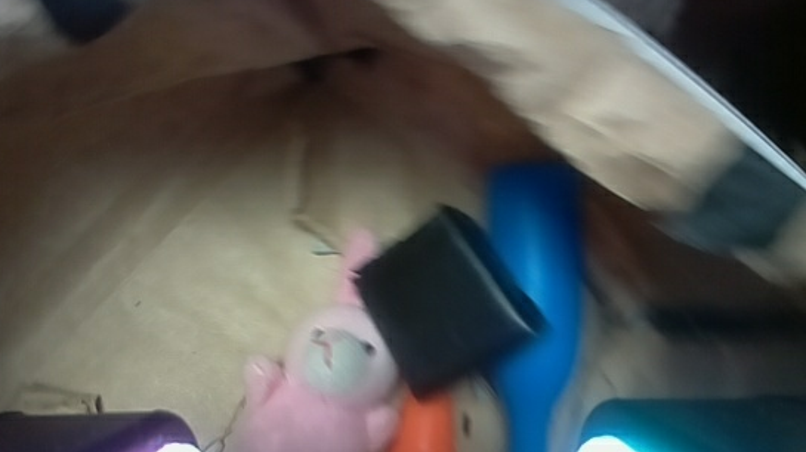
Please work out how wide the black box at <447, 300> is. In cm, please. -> Roughly 4.4 cm
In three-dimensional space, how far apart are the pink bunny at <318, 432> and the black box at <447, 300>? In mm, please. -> Roughly 54 mm
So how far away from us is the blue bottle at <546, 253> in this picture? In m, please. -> Roughly 0.158 m
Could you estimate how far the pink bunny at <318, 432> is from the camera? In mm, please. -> Roughly 143 mm
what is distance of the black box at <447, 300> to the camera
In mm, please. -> Roughly 144 mm
